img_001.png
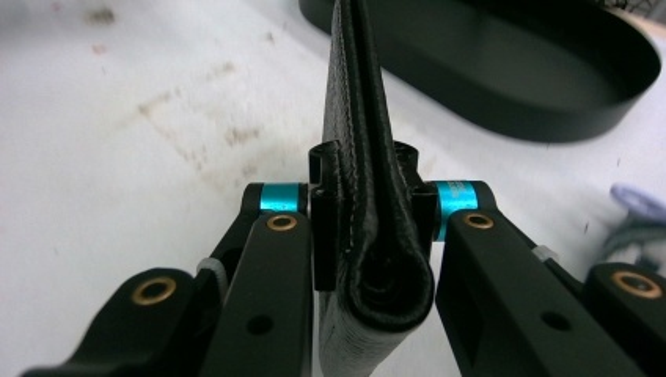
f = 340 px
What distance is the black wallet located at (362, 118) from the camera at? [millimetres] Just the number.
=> 93
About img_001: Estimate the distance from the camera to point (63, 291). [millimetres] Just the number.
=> 157
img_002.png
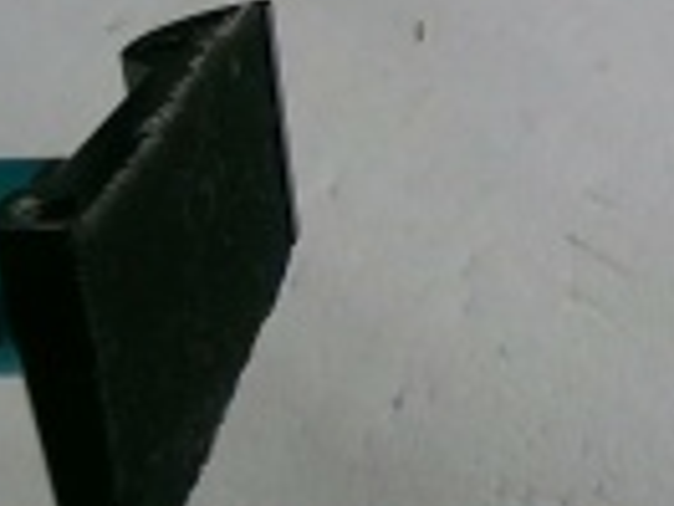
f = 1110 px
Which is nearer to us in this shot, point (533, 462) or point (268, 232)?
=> point (268, 232)
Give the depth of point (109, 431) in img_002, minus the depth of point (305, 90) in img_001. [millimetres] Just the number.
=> -165
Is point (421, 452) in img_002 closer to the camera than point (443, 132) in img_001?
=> Yep.
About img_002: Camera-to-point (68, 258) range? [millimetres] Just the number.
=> 75
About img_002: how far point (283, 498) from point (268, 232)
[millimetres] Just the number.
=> 76
